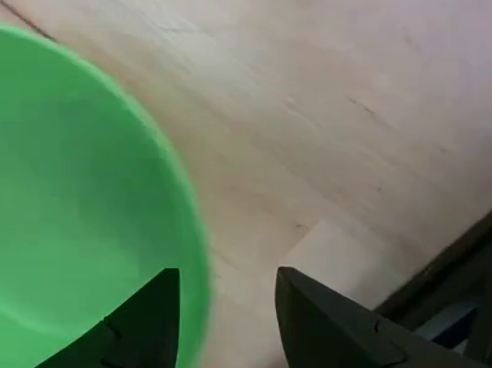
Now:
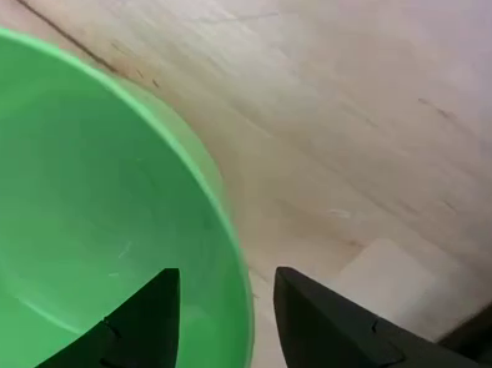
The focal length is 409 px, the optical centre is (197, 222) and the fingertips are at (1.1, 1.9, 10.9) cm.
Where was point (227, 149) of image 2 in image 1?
[192, 141]
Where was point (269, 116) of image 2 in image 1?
[228, 112]
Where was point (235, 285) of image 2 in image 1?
[198, 268]
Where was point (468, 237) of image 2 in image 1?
[393, 218]
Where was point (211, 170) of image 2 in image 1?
[179, 163]
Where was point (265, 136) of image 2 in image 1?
[224, 130]
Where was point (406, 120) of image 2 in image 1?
[339, 117]
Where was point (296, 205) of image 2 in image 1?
[251, 191]
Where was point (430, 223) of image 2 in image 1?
[361, 206]
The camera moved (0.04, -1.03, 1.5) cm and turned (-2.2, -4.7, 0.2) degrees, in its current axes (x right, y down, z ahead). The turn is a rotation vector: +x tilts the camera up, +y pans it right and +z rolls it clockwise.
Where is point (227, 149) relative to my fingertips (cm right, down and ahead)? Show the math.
In image 1: (192, 141)
Lens distortion: small
With the camera's turn undone = (192, 141) rotated by (2.2, 4.7, -0.2) degrees = (225, 124)
Parallax in y = 124 - 149 = -25 px
Pixels from centre = 124 - 222 = -98 px
Depth = (focal length · move down - pixels from centre · move ahead) / parallax = (409 · (-1.03) - (-98) · 1.5) / (-25) = (-421.27 - (-147)) / (-25) = -274.27 / (-25) = 11.0 cm
Right of the camera = (x - centre x) · depth / focal length = (227 - 197) · 11.0 / 409 = 0.8 cm
Down from the camera = (y - centre y) · depth / focal length = (149 - 222) · 11.0 / 409 = -2.0 cm
From the fingertips = (right, down, depth) - fingertips = (0.8, -2.0, 11.0) - (1.1, 1.9, 10.9) = (-0.3, -3.9, 0.1) cm
Is that point where the fingertips would close? no
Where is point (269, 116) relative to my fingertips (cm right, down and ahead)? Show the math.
In image 1: (228, 112)
Lens distortion: small
With the camera's turn undone = (228, 112) rotated by (2.2, 4.7, -0.2) degrees = (262, 94)
Parallax in y = 94 - 116 = -22 px
Pixels from centre = 94 - 222 = -128 px
Depth = (focal length · move down - pixels from centre · move ahead) / parallax = (409 · (-1.03) - (-128) · 1.5) / (-22) = (-421.27 - (-192)) / (-22) = -229.27 / (-22) = 10.4 cm
Right of the camera = (x - centre x) · depth / focal length = (269 - 197) · 10.4 / 409 = 1.8 cm
Down from the camera = (y - centre y) · depth / focal length = (116 - 222) · 10.4 / 409 = -2.7 cm
From the fingertips = (right, down, depth) - fingertips = (1.8, -2.7, 10.4) - (1.1, 1.9, 10.9) = (0.7, -4.6, -0.5) cm
Is that point where the fingertips would close? no
